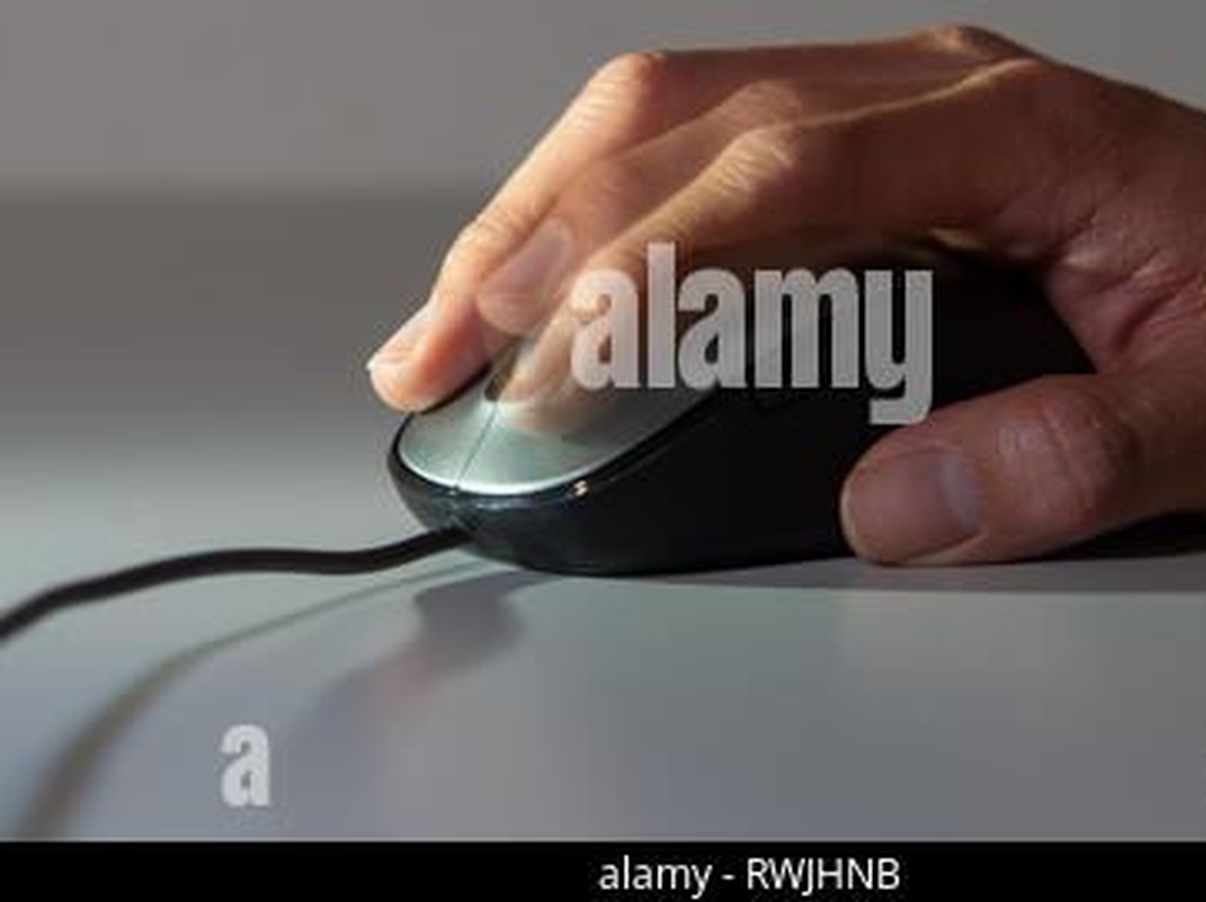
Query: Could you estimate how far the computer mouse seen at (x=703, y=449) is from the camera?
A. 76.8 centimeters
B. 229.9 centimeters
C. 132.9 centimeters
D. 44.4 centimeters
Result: D
